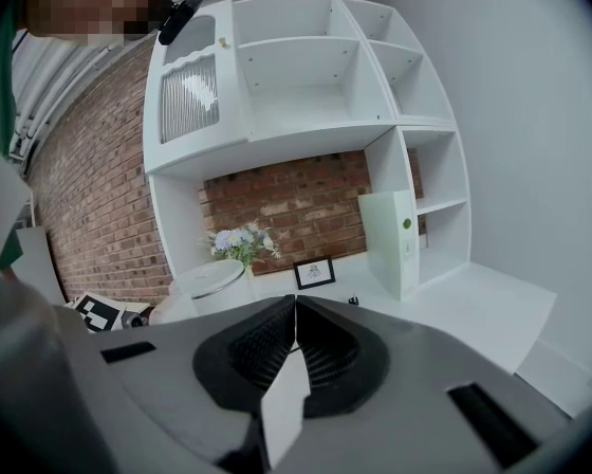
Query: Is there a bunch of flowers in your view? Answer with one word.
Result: Yes
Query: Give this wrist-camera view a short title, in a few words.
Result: White shelf unit against brick
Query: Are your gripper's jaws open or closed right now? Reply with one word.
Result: Closed
Query: Tell me: point x=295, y=265 or the tall white box at x=391, y=240, which is nearer the camera?
Result: The tall white box at x=391, y=240.
Query: How far is the brick wall at x=294, y=203 from where the picture was taken?
Result: 676 millimetres.
Query: Work out how far the white shelving at x=304, y=81 is from the camera's viewpoint.
Result: 474 millimetres.
